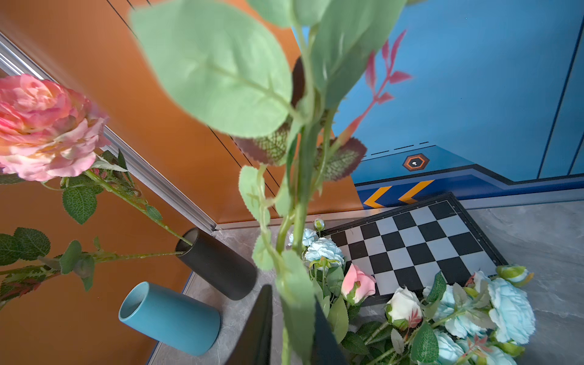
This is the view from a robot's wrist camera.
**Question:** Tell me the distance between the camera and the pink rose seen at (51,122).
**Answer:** About 15.2 cm

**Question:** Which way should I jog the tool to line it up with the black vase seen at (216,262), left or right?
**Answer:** Left

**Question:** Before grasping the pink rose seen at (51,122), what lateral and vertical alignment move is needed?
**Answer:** Left 17.5 cm, up 5.4 cm

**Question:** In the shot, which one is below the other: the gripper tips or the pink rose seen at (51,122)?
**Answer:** The gripper tips

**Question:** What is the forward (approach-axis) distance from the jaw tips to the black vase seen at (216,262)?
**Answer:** About 27.5 cm

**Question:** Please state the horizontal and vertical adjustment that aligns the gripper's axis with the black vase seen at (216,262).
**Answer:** Left 16.2 cm, down 28.4 cm

